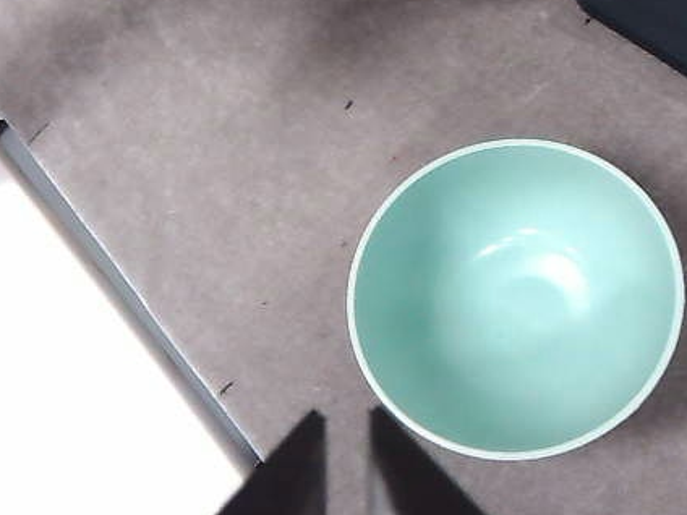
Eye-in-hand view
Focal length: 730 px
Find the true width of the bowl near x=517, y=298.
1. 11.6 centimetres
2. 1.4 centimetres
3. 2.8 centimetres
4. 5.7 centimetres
1
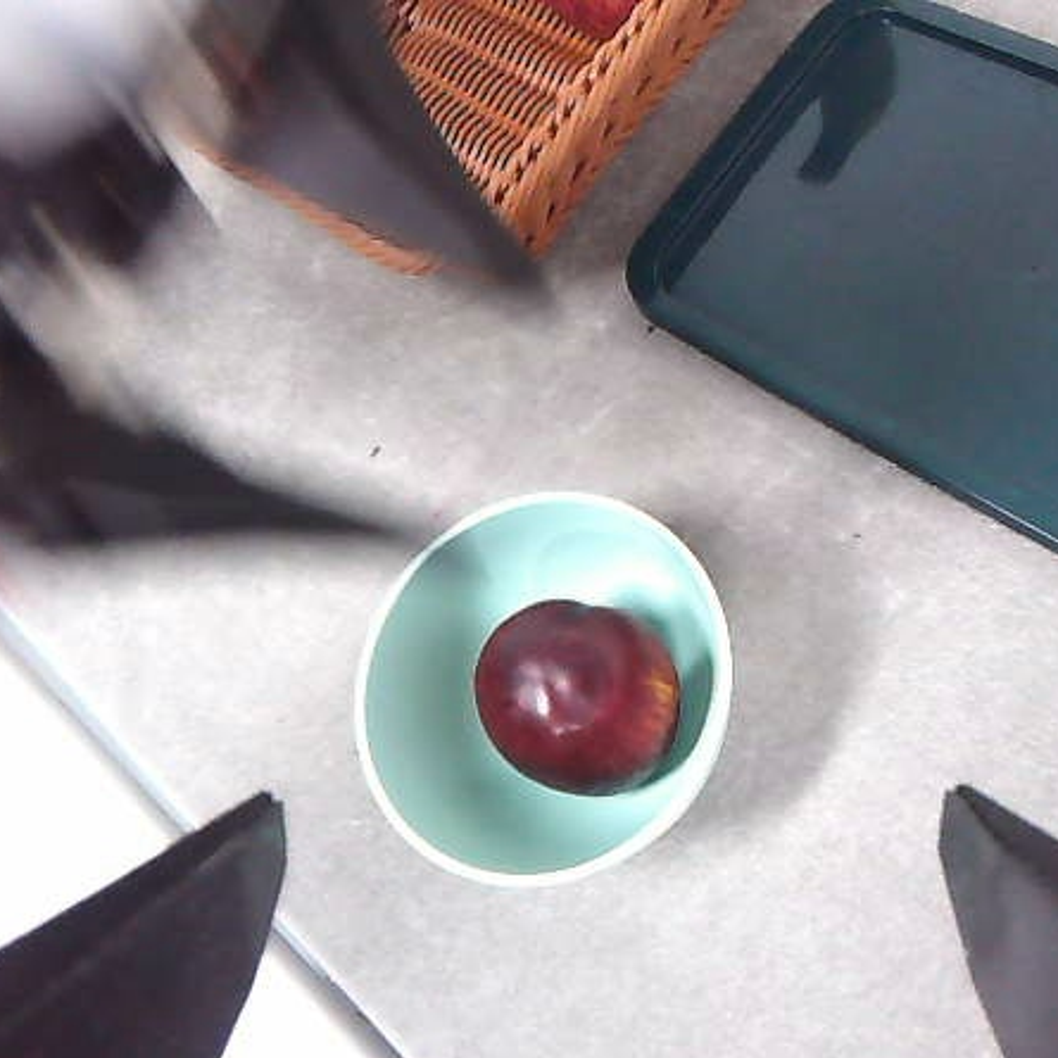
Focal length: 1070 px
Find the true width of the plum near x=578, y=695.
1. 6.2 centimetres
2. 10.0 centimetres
1
